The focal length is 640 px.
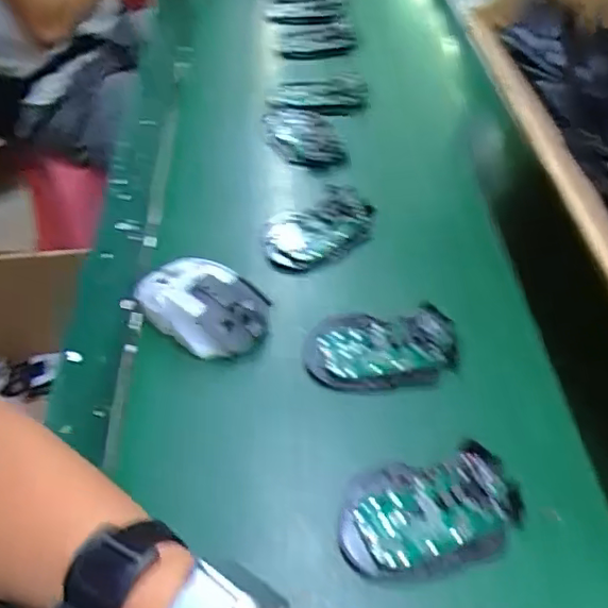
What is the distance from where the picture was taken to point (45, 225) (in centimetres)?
120.5

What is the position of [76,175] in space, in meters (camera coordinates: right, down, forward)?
(-0.409, -0.230, 1.147)

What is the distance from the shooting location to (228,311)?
0.487 m

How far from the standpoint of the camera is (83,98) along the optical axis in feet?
3.498

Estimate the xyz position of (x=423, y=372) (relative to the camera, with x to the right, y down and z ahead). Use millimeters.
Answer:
(89, 51, 477)

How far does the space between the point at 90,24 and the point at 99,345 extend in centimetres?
93.2

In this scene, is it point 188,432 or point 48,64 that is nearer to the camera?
point 188,432

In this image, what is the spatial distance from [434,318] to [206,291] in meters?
0.175

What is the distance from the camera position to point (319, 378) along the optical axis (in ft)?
1.550

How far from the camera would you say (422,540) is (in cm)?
38.4

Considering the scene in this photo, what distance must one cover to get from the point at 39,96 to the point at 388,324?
890 millimetres

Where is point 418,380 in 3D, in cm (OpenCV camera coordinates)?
(8.5, 5.7, 47.6)

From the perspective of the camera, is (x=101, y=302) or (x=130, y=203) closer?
(x=101, y=302)

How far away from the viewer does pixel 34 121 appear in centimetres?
114.1

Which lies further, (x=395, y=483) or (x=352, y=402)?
(x=352, y=402)

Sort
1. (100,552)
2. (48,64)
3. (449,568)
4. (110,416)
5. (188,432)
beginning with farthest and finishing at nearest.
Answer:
(48,64) > (188,432) > (110,416) > (449,568) > (100,552)

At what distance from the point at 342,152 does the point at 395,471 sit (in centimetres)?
37.1

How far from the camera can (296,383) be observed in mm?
479

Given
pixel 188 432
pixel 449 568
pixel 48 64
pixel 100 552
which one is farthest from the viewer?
pixel 48 64

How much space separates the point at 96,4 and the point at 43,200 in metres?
0.379

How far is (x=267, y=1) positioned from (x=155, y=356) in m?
0.725

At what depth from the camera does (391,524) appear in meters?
0.391

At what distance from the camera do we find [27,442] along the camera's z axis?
0.357 metres
